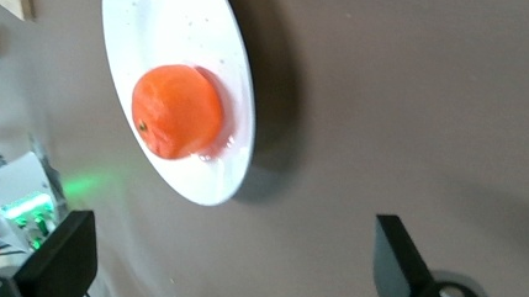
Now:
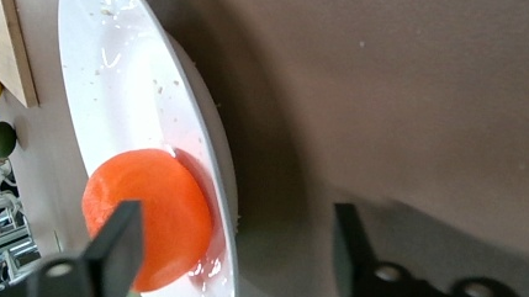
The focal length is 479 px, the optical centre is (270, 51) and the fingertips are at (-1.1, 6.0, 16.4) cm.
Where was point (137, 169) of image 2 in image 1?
[176, 78]
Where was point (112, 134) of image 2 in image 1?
[140, 51]
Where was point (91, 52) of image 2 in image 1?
out of view
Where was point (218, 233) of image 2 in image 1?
[227, 125]
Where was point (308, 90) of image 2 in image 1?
[311, 37]
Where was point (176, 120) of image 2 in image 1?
[202, 46]
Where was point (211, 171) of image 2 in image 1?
[229, 84]
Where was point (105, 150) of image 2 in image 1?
[133, 63]
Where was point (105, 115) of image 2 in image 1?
[135, 36]
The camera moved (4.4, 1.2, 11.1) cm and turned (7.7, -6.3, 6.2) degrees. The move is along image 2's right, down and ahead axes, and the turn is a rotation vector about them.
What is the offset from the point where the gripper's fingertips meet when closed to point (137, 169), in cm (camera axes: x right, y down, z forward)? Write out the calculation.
Match in image 1: (176, 78)
Lens distortion: small
With the camera's turn undone = (176, 78) rotated by (-7.7, 6.3, -6.2) degrees = (235, 150)
Parallax in x = 235 - 137 = 98 px
Pixels from centre = 235 - 270 = -35 px
Depth = (focal length * move right - pixels from centre * move ahead) / parallax = (479 * 4.4 - (-35) * 11.1) / 98 = (2107.6 - (-388.5)) / 98 = 2496.1 / 98 = 25.5 cm
Right of the camera = (x - centre x) * depth / focal length = (137 - 270) * 25.5 / 479 = -7.1 cm
Down from the camera = (y - centre y) * depth / focal length = (169 - 51) * 25.5 / 479 = 6.3 cm
From the fingertips = (right, down, depth) - fingertips = (-7.1, 6.3, 25.5) - (-1.1, 6.0, 16.4) = (-6.0, 0.3, 9.1) cm
Would the fingertips close on that exact spot? no
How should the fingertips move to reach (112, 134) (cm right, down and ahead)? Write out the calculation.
Match in image 1: (140, 51)
Lens distortion: small
With the camera's turn undone = (140, 51) rotated by (-7.7, 6.3, -6.2) degrees = (198, 126)
Parallax in x = 198 - 112 = 86 px
Pixels from centre = 198 - 270 = -72 px
Depth = (focal length * move right - pixels from centre * move ahead) / parallax = (479 * 4.4 - (-72) * 11.1) / 86 = (2107.6 - (-799.2)) / 86 = 2906.8 / 86 = 33.8 cm
Right of the camera = (x - centre x) * depth / focal length = (112 - 270) * 33.8 / 479 = -11.1 cm
Down from the camera = (y - centre y) * depth / focal length = (134 - 51) * 33.8 / 479 = 5.9 cm
From the fingertips = (right, down, depth) - fingertips = (-11.1, 5.9, 33.8) - (-1.1, 6.0, 16.4) = (-10.0, -0.1, 17.4) cm
Would the fingertips close on that exact spot? no
